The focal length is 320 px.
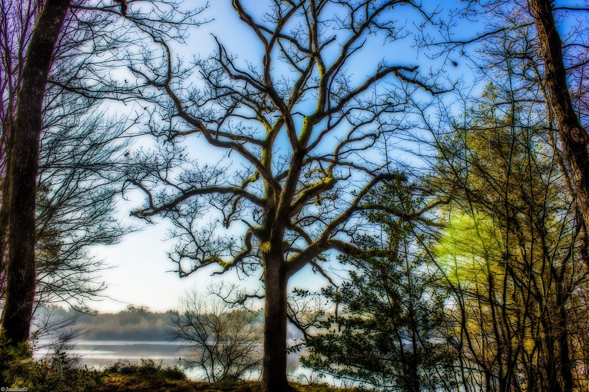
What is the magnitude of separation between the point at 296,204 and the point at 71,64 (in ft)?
17.3

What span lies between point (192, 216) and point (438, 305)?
6.01 metres

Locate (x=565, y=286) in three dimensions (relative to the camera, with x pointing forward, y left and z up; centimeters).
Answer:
(306, -258, -86)

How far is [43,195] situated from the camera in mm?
7117

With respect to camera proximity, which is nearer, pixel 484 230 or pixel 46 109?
pixel 484 230

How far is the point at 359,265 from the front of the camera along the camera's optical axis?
3.98 metres

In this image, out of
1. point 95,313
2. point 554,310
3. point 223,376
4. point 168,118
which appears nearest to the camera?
point 554,310

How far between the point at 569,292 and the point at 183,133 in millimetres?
7250

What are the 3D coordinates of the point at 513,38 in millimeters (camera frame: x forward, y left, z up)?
(3893, -2652, 1907)

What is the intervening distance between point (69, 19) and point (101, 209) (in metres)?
3.92

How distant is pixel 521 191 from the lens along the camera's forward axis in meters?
3.35

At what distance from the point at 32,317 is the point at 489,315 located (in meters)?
5.97

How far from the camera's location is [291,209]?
728 cm

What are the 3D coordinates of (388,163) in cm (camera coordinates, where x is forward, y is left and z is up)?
(375, -110, 38)

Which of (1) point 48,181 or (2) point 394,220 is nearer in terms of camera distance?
(2) point 394,220

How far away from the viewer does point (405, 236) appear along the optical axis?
12.0ft

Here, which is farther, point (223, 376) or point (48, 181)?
point (223, 376)

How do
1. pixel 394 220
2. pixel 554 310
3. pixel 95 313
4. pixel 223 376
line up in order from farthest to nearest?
1. pixel 223 376
2. pixel 95 313
3. pixel 394 220
4. pixel 554 310

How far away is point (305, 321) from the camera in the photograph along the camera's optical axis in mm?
8414

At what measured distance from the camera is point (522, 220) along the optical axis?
12.4 ft

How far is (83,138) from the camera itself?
6.81 metres

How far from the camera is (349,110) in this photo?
7.20 metres

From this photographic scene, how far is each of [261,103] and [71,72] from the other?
13.5 feet
